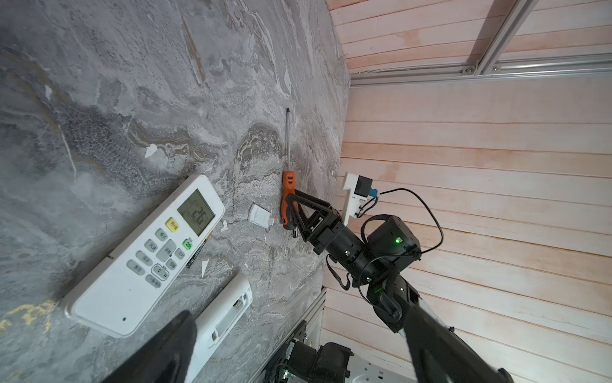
Seen from the camera, the white remote control seen at <113, 298> lies at a depth of 6.0 inches.
Width-wise, the white remote control seen at <113, 298> comes in at 2.1 inches.
